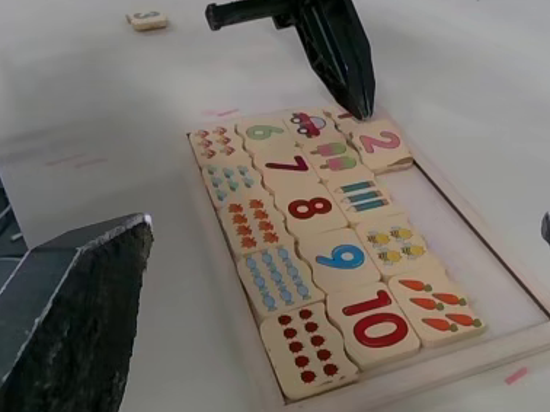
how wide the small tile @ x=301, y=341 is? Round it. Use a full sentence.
A gripper closing on the small tile @ x=301, y=341 needs an opening of about 1 inch.

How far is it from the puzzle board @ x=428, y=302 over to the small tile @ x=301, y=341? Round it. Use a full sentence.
From the puzzle board @ x=428, y=302 to the small tile @ x=301, y=341 it is 2 inches.

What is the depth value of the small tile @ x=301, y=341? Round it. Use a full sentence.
The camera is separated from the small tile @ x=301, y=341 by 8 inches.

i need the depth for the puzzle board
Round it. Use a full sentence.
In camera coordinates, the puzzle board has a depth of 9 inches.

